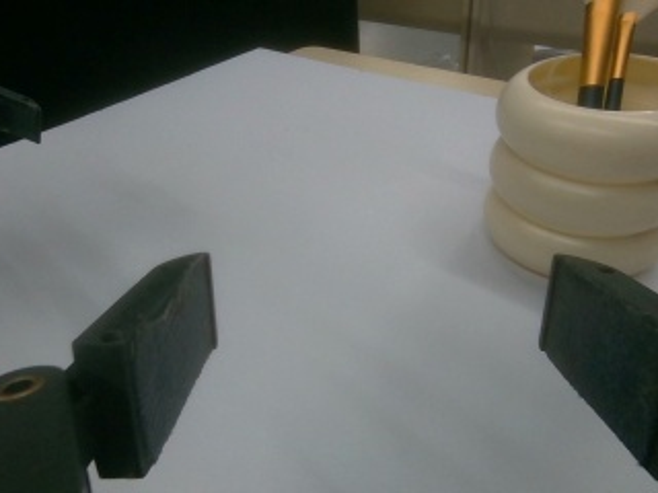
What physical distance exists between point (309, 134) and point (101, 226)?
7.84 inches

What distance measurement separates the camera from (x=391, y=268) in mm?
277

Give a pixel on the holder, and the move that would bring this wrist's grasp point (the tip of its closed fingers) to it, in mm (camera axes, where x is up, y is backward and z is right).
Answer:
[599, 163], offset (45, -88, 113)

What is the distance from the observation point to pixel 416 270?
0.272 meters

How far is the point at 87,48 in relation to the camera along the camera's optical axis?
2.533ft

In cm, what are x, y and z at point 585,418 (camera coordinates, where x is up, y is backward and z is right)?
(-7.5, -19.2, 11.2)

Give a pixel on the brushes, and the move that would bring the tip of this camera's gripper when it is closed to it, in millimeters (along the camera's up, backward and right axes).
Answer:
(605, 52), offset (112, -125, 139)

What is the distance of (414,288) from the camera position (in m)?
0.261

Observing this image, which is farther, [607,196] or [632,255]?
[632,255]

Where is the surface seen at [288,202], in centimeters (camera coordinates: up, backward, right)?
(3.4, -34.4, -3.0)

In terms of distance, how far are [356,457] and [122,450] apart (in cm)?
14.3

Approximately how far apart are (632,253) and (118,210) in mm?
351

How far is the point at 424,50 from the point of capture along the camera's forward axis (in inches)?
80.57

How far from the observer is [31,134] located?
254 mm

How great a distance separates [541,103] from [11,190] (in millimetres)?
427

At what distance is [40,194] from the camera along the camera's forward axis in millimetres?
388

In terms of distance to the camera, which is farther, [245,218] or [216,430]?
[245,218]

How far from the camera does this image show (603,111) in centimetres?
19.7

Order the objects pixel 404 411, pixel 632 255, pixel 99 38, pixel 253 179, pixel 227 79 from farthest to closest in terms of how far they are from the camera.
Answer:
1. pixel 99 38
2. pixel 227 79
3. pixel 253 179
4. pixel 632 255
5. pixel 404 411
